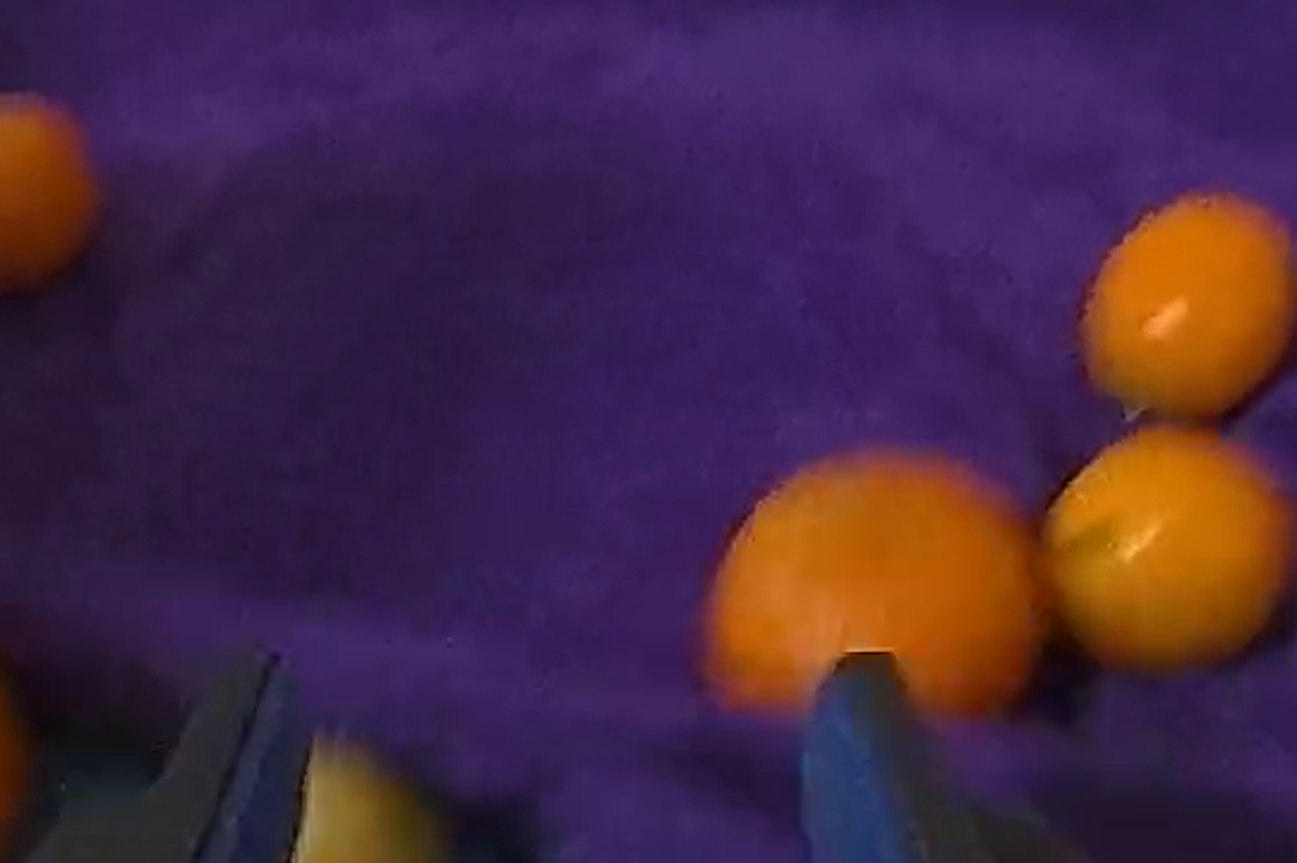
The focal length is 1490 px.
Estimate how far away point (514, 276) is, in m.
0.267
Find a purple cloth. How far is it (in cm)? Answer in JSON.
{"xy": [531, 212], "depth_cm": 28.0}
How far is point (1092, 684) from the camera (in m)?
0.183
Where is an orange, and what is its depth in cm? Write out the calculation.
Location: (890, 547)
Edge pixels: (716, 575), (1040, 588)
Size in the image = √((1040 - 716)² + (588 - 575)²) = 324 px
Physical size ≈ 4.0 cm
Distance = focal length × physical size / size in the image = 1490 × 4.0 / 324 = 18.4 cm
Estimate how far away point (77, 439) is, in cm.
25.2
